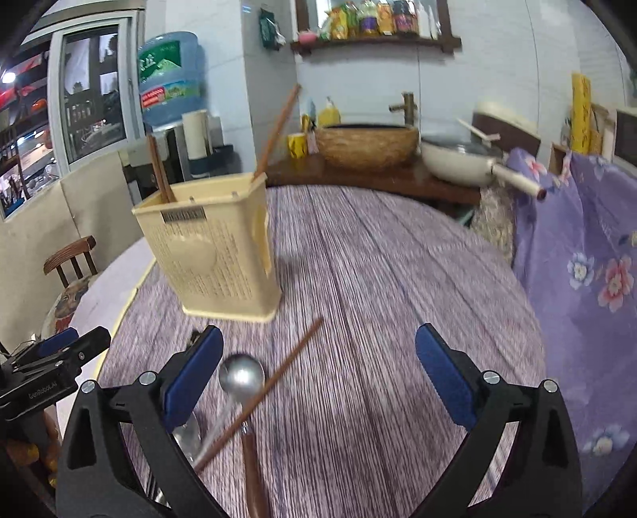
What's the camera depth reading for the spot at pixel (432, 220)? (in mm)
453 mm
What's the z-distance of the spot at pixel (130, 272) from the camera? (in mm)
371 mm
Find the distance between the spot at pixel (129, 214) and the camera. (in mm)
814 mm
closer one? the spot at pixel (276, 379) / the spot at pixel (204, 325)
The spot at pixel (276, 379)
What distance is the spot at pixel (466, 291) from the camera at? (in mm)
284 mm
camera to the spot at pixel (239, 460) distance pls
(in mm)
142 mm
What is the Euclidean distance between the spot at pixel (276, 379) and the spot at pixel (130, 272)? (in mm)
373 mm
